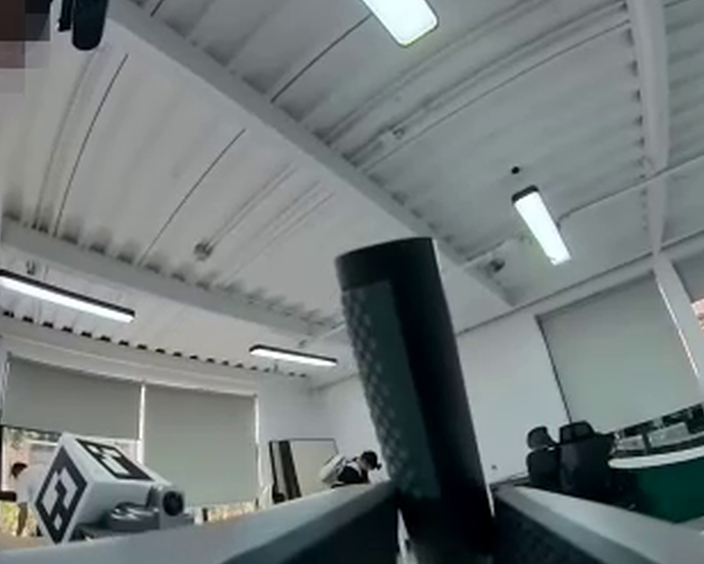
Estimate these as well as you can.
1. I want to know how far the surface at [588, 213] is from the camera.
Somewhere near 257.0 centimeters.
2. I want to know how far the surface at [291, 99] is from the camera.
Somewhere near 174.6 centimeters.
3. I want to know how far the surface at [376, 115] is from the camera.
Somewhere near 184.6 centimeters.
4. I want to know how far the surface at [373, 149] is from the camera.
Somewhere near 204.0 centimeters.
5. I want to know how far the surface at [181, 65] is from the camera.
Somewhere near 138.6 centimeters.
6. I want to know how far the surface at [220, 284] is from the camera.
Somewhere near 316.9 centimeters.
